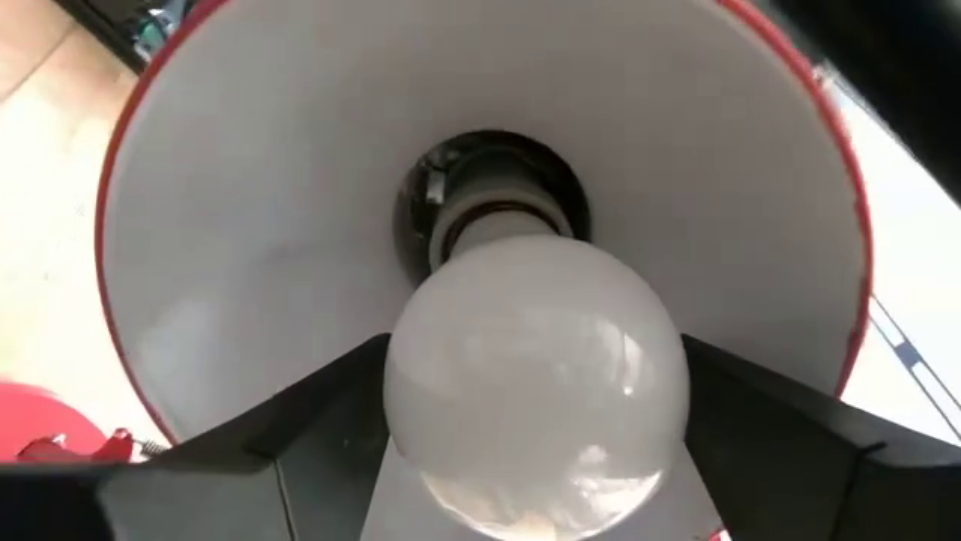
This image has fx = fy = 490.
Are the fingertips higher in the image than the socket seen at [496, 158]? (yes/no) No.
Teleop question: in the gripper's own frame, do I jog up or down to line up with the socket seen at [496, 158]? Go up.
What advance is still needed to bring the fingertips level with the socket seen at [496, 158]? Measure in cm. I'd say 2.3 cm.
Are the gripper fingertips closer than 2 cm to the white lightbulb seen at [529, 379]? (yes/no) No.
